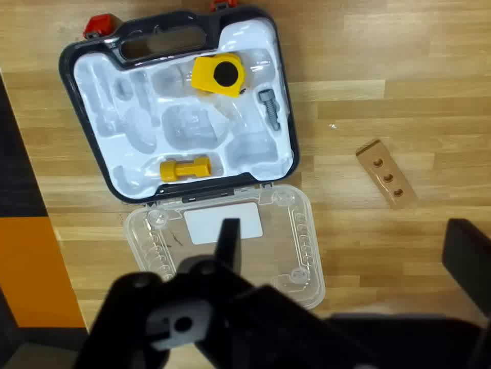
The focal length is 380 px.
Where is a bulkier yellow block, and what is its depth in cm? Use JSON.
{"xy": [210, 74], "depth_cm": 46.3}
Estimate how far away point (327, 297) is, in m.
0.67
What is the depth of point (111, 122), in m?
0.49
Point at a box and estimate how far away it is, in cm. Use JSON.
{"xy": [192, 126], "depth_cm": 51.5}
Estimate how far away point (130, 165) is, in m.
0.51
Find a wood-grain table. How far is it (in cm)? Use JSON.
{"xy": [458, 118], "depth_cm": 52.9}
